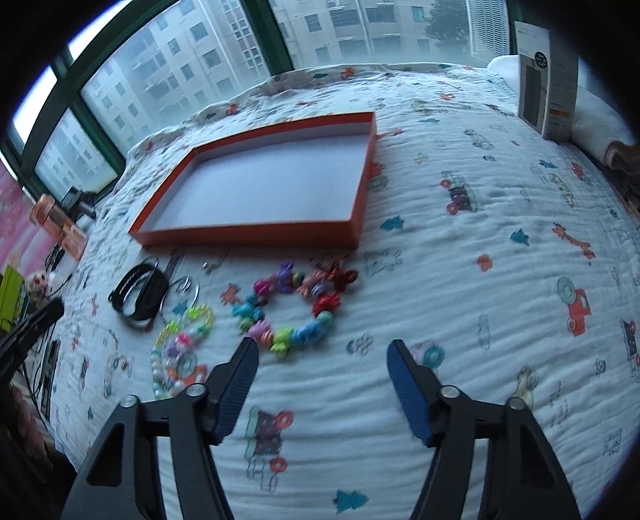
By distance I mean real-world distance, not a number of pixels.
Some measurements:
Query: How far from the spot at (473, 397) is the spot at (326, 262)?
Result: Roughly 13.4 cm.
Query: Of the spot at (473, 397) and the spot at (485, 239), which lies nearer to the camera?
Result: The spot at (473, 397).
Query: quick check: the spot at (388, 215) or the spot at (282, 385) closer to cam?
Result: The spot at (282, 385).
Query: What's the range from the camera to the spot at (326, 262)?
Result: Roughly 18.0 cm.
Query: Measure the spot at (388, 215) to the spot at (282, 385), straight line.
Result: Roughly 14.8 cm.
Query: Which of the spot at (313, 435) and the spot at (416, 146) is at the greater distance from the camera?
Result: The spot at (416, 146).
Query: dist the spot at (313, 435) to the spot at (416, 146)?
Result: Roughly 28.3 cm.
